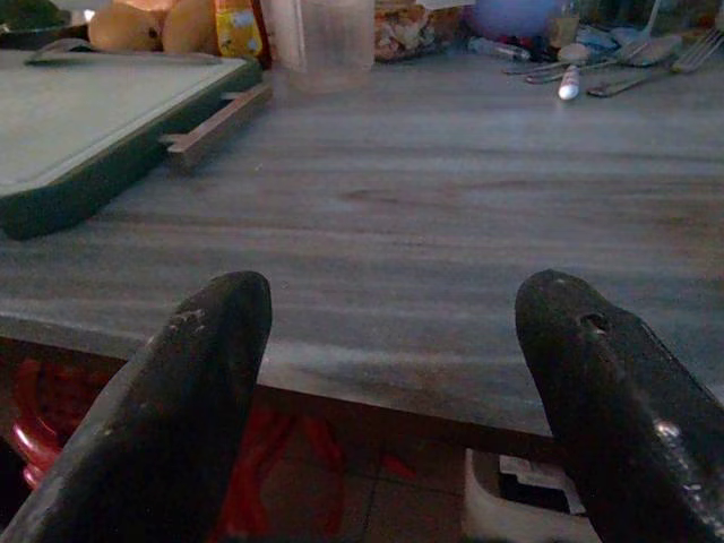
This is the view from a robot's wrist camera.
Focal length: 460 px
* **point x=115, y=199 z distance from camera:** 24.1 cm
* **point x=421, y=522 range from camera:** 80.9 cm
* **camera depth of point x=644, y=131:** 30.8 cm
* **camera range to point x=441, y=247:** 20.1 cm
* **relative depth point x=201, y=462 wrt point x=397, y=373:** -8.2 cm
